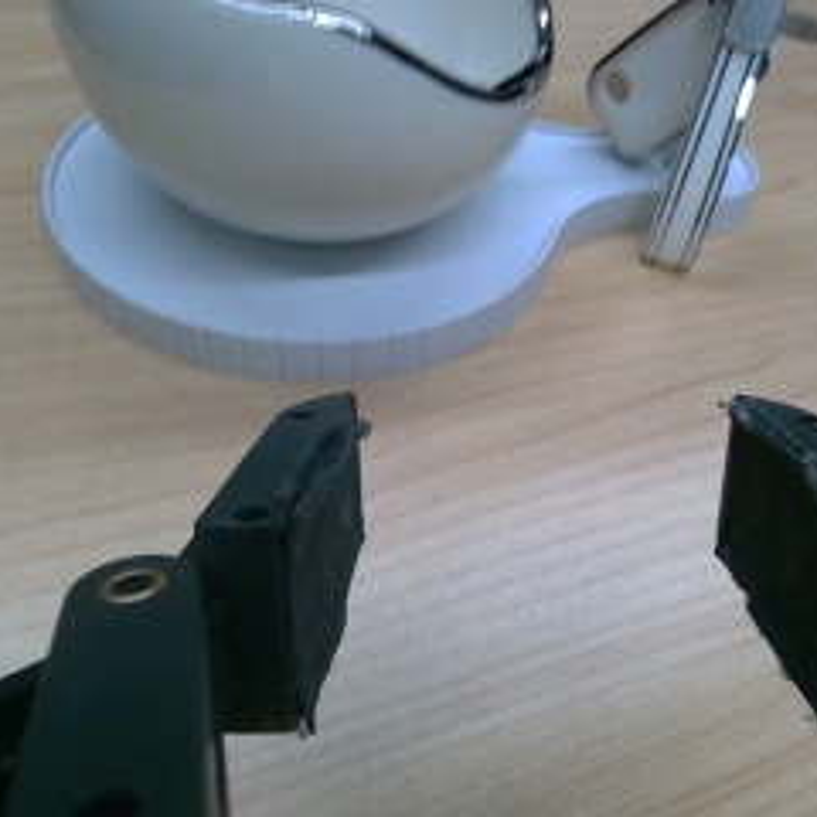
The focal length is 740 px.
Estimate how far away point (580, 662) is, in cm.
16.6
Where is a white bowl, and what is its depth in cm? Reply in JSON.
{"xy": [321, 120], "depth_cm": 16.8}
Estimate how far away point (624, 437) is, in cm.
21.2
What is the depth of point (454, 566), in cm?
17.7
